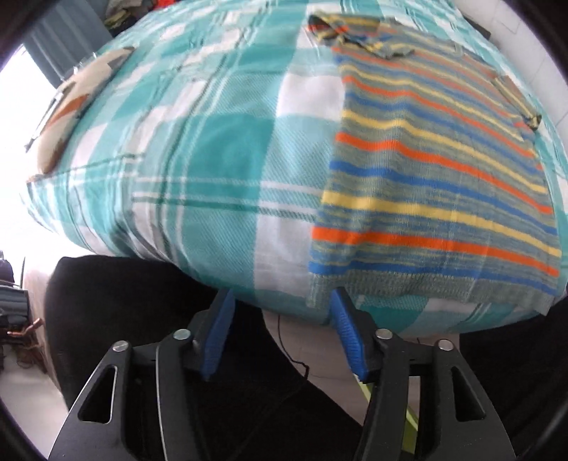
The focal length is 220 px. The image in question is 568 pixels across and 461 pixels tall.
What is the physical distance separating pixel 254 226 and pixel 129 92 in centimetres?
33.0

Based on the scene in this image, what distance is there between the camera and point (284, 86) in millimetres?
194

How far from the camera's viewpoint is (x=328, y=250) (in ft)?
0.540

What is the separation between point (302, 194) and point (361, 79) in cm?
15.1

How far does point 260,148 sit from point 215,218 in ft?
0.232

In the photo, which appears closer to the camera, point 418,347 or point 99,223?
point 418,347

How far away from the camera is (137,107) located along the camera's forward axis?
21.5 centimetres

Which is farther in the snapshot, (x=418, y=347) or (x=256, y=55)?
(x=256, y=55)

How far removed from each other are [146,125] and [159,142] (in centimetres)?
4.8

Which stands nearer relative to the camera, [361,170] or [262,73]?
[361,170]

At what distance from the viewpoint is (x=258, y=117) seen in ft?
0.606

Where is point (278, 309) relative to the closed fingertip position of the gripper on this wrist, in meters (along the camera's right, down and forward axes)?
(-0.002, 0.042, 0.085)

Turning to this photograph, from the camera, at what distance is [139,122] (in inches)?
7.96

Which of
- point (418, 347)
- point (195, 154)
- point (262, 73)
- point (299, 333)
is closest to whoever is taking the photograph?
point (418, 347)

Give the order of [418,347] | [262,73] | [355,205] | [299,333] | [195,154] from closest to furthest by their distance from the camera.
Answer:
[418,347], [355,205], [195,154], [262,73], [299,333]

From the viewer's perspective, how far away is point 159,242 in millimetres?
193

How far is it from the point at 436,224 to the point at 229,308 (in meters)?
0.161

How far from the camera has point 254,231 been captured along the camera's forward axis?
178 millimetres

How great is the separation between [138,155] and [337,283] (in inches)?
9.25

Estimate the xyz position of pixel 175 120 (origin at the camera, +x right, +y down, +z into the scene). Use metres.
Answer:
(-0.114, -0.123, 0.193)

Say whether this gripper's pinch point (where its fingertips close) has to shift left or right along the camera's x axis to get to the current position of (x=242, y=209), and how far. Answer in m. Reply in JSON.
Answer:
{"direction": "left", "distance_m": 0.031}

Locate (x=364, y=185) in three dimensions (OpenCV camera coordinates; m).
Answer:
(0.064, -0.038, 0.156)

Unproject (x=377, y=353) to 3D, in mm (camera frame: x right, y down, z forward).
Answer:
(36, 44, 66)

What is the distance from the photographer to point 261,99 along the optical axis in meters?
0.191

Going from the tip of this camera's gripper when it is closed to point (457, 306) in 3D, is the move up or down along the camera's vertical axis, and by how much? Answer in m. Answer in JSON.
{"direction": "down", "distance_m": 0.037}

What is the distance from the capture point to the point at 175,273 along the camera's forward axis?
23.3cm

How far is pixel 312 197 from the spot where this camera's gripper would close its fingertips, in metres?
0.078
